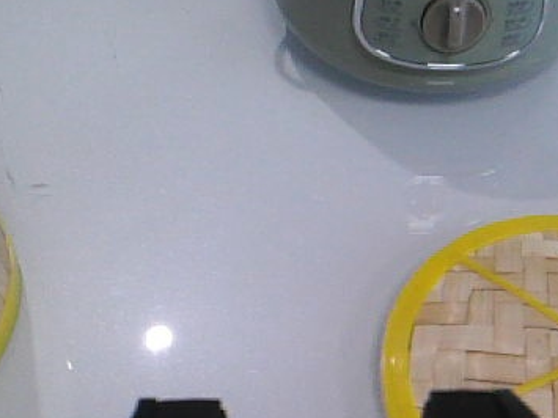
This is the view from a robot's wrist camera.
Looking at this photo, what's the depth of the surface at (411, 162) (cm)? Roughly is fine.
53 centimeters

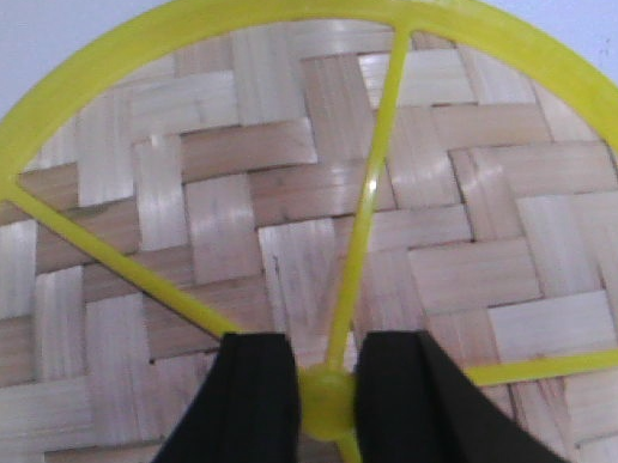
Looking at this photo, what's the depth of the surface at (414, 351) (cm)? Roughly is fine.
11 centimeters

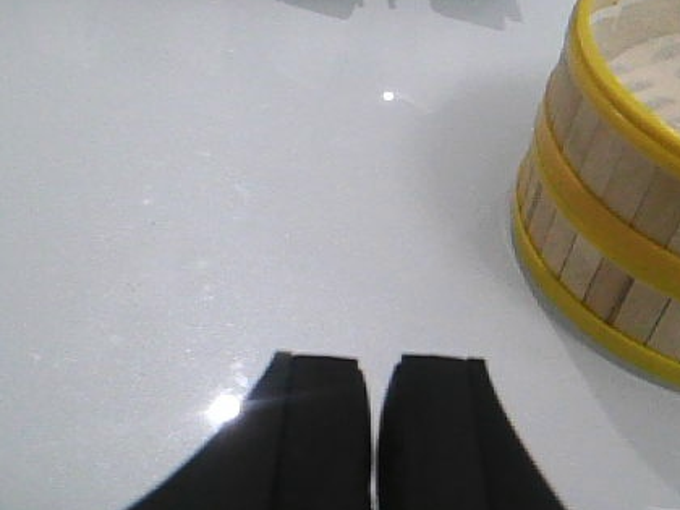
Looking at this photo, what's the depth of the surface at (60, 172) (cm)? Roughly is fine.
46 centimeters

